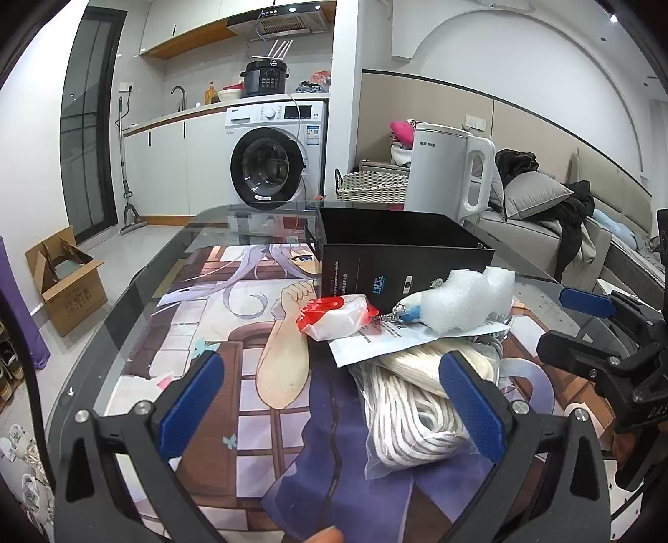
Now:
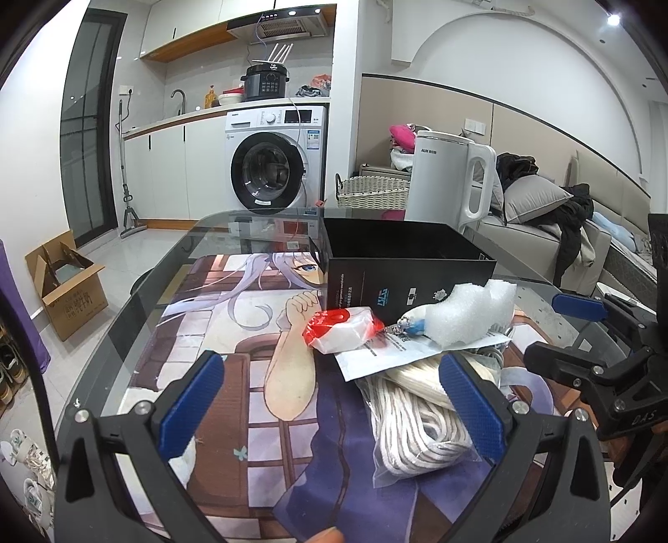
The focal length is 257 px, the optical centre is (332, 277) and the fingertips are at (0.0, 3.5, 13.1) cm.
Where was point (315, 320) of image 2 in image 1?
[309, 307]
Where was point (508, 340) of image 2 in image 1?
[507, 329]
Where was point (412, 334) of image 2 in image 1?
[408, 321]
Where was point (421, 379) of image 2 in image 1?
[416, 366]
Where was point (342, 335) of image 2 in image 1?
[336, 322]
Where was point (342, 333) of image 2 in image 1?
[336, 319]
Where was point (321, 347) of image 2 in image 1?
[315, 334]
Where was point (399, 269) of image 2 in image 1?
[395, 256]
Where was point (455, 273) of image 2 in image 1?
[452, 262]
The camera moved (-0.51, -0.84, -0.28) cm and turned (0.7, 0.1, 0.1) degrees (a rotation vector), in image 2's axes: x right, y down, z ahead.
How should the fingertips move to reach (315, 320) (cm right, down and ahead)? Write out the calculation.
In image 1: (309, 307)
Lens distortion: small
With the camera's turn undone = (309, 307) rotated by (-0.7, -0.1, -0.1) degrees = (309, 310)
Shift in y = 310 - 320 = -10 px
Pixels from centre = 310 - 277 = 33 px
Depth = (focal length · move down - pixels from centre · move ahead) / shift = (257 · (-0.84) - 33 · (-0.28)) / (-10) = (-215.88 - (-9.24)) / (-10) = -206.64 / (-10) = 20.7 cm
Right of the camera = (x - centre x) · depth / focal length = (315 - 332) · 20.7 / 257 = -1.4 cm
Down from the camera = (y - centre y) · depth / focal length = (320 - 277) · 20.7 / 257 = 3.5 cm
From the fingertips = (right, down, depth) - fingertips = (-1.4, 3.5, 20.7) - (0.0, 3.5, 13.1) = (-1.4, 0.0, 7.6) cm
Is that point where the fingertips would close? no
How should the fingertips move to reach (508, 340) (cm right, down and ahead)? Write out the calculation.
In image 1: (507, 329)
Lens distortion: too large to triangulate
Estimated depth ≈ 16.6 cm
Right of the camera ≈ 14.1 cm
Down from the camera ≈ 5.0 cm
From the fingertips = (right, down, depth) - fingertips = (14.1, 5.0, 16.6) - (0.0, 3.5, 13.1) = (14.1, 1.5, 3.5) cm
Is that point where the fingertips would close? no
